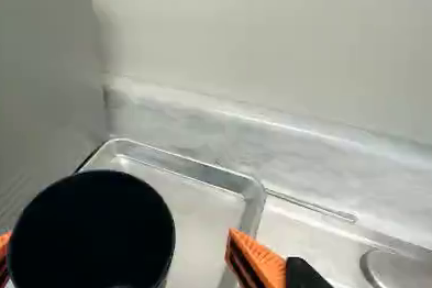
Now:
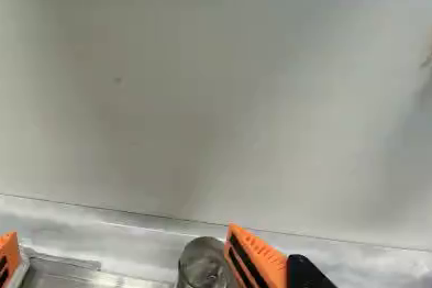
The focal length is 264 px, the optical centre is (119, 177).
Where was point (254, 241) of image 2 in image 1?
moved
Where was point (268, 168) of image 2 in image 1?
out of view
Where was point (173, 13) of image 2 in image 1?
out of view
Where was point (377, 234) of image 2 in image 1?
out of view
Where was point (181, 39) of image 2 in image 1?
out of view
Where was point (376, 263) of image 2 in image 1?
out of view
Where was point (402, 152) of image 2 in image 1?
out of view
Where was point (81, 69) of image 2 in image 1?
out of view
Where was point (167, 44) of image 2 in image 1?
out of view
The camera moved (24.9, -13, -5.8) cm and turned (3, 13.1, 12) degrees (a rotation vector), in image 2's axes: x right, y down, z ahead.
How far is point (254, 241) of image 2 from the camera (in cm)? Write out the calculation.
Same point in image 1: it moved, so can't triangulate
Depth ≈ 15.6 cm
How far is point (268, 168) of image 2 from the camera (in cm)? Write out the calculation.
Same point in image 1: out of view, so can't triangulate
Depth ≈ 29.1 cm
